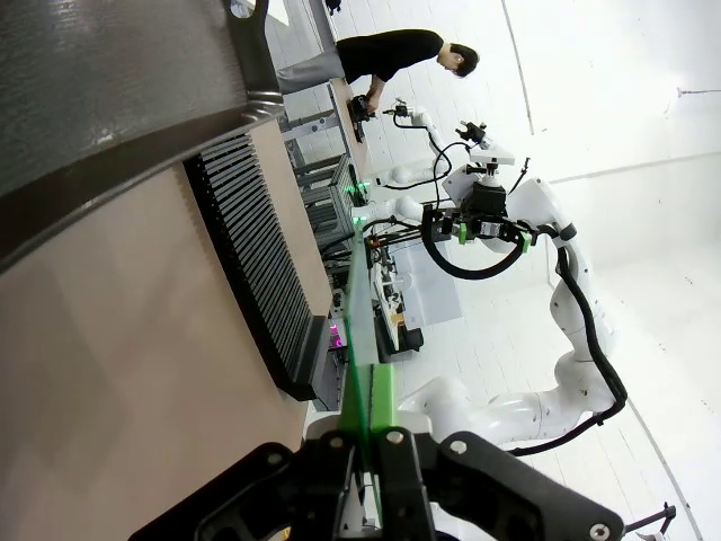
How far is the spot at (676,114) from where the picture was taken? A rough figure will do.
349 centimetres from the camera.

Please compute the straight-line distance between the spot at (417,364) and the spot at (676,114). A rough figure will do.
Somewhere around 422 centimetres.

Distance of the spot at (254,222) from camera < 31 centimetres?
No

